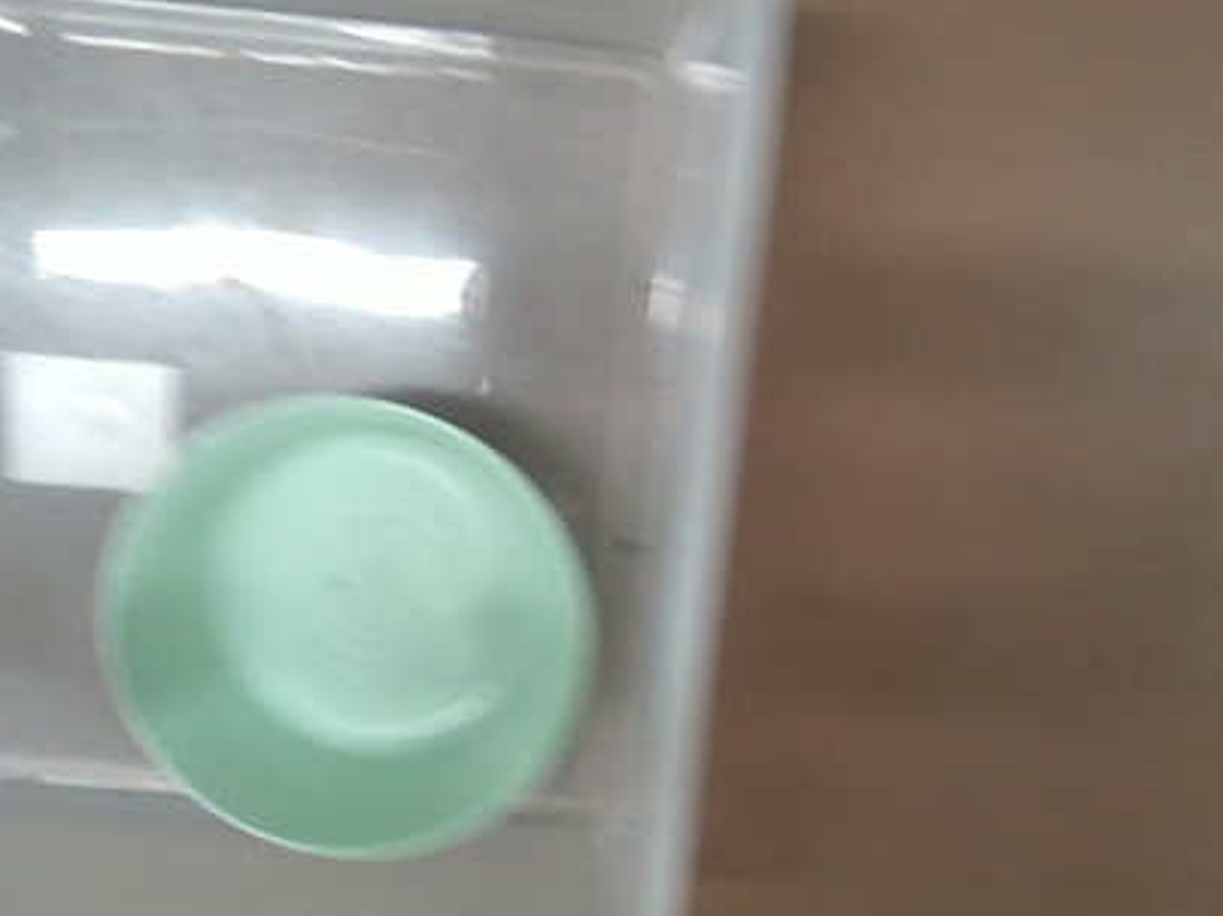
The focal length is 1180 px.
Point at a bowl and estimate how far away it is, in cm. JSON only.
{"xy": [353, 629], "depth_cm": 34.1}
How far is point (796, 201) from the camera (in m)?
0.32
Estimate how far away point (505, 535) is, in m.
0.33
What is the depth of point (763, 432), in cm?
33.2
